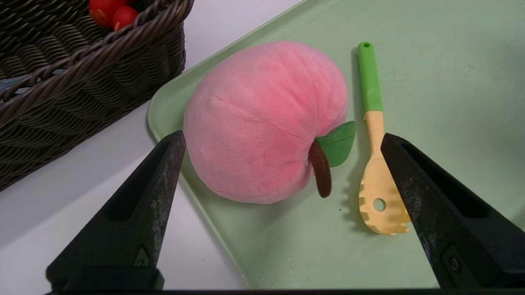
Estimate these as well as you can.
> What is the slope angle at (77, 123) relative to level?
72 degrees
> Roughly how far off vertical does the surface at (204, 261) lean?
90 degrees
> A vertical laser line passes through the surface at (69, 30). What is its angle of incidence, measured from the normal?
4 degrees
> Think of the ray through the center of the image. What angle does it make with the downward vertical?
21 degrees
